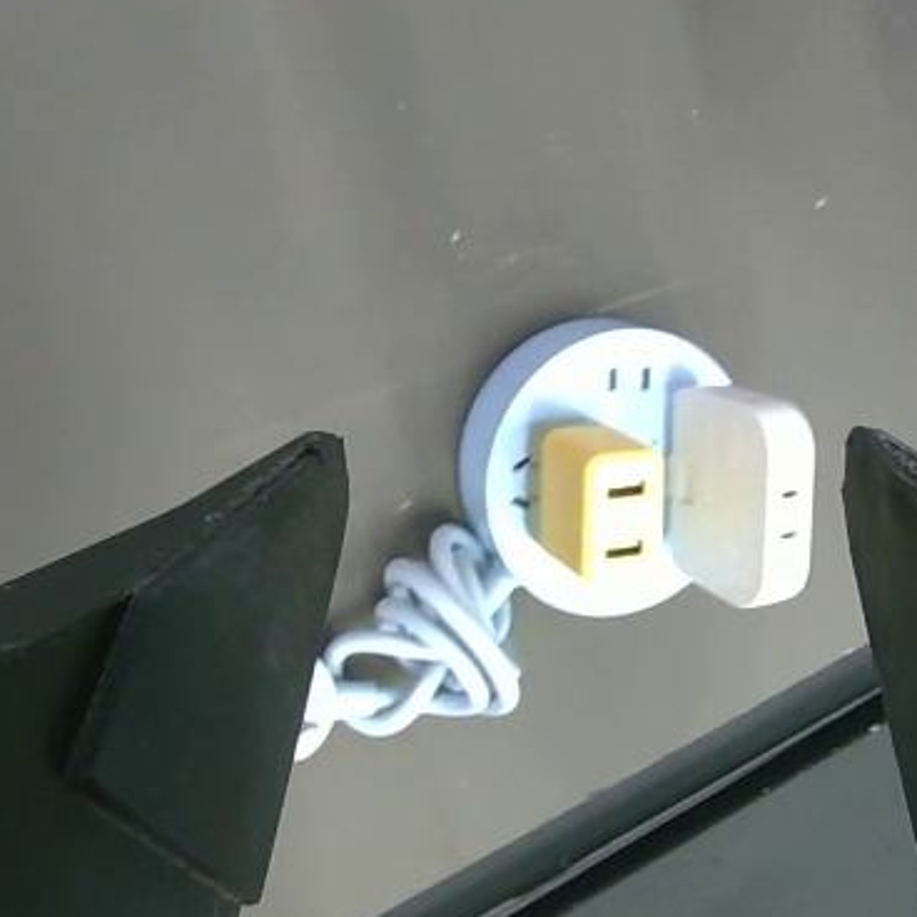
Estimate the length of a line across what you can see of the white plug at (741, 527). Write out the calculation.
Physical size ≈ 6.7 cm
Edges: (741, 389), (741, 606)
Size in the image = 606 - 389 = 217 px
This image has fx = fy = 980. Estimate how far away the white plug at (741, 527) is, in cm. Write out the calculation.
Depth = focal length * physical size / size in the image = 980 * 6.7 / 217 = 30.3 cm
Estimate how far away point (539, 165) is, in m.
0.336
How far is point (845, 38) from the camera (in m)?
0.378
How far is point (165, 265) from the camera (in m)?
0.293
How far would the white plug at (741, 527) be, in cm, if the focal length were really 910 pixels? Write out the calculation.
Depth = focal length * physical size / size in the image = 910 * 6.7 / 217 = 28.1 cm
